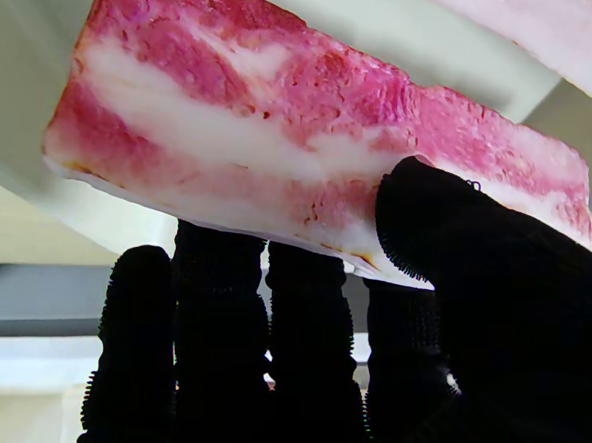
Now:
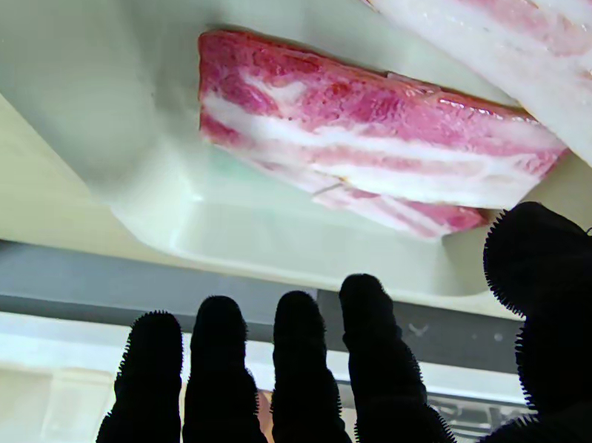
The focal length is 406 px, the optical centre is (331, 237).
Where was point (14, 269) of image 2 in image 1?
[8, 292]
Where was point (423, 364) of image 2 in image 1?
hidden
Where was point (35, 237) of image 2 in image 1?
[23, 257]
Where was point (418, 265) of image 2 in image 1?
hidden
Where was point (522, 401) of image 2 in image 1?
hidden
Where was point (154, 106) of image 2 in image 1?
hidden
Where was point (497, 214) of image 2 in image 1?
hidden
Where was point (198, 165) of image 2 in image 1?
hidden
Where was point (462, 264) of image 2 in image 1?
hidden
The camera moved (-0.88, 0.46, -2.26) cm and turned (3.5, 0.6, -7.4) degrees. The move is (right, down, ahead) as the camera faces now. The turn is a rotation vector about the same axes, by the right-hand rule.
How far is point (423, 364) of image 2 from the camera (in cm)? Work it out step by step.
In image 1: hidden, so can't triangulate
Depth by eye ≈ 47.7 cm
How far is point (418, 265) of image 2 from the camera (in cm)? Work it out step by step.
In image 1: hidden, so can't triangulate
Depth by eye ≈ 28.7 cm
